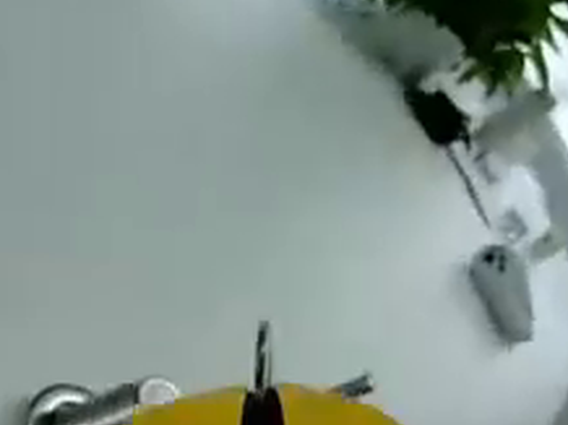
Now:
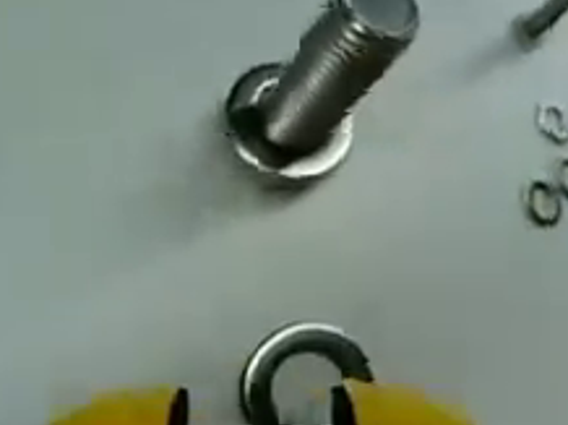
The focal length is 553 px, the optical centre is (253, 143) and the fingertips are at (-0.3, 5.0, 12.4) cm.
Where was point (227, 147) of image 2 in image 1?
out of view
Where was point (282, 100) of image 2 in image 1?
[75, 420]
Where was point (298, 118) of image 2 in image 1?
out of view
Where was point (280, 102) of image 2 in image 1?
[72, 420]
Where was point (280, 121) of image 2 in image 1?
out of view
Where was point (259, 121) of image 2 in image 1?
[51, 423]
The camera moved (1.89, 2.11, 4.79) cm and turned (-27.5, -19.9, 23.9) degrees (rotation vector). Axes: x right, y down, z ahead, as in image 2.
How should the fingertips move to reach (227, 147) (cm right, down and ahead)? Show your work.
In image 1: out of view, so can't triangulate
Estimated depth ≈ 16.1 cm
Right of the camera = (x − centre x) × depth ÷ focal length = (227 − 253) × 16.1 ÷ 553 = -0.8 cm
Down from the camera = (y − centre y) × depth ÷ focal length = (147 − 143) × 16.1 ÷ 553 = 0.1 cm
Offset = (right, down, depth) − fingertips = (-0.8, 0.1, 16.1) − (-0.3, 5.0, 12.4) = (-0.5, -4.9, 3.7) cm
If I closed now, would that point be between the fingertips? no
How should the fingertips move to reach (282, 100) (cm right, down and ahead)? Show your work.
In image 1: (75, 420)
Lens distortion: too large to triangulate
Estimated depth ≈ 13.5 cm
Right of the camera = (x − centre x) × depth ÷ focal length = (282 − 253) × 13.5 ÷ 553 = 0.7 cm
Down from the camera = (y − centre y) × depth ÷ focal length = (100 − 143) × 13.5 ÷ 553 = -1.0 cm
Offset = (right, down, depth) − fingertips = (0.7, -1.0, 13.5) − (-0.3, 5.0, 12.4) = (1.0, -6.0, 1.1) cm
If I closed now, would that point be between the fingertips? no
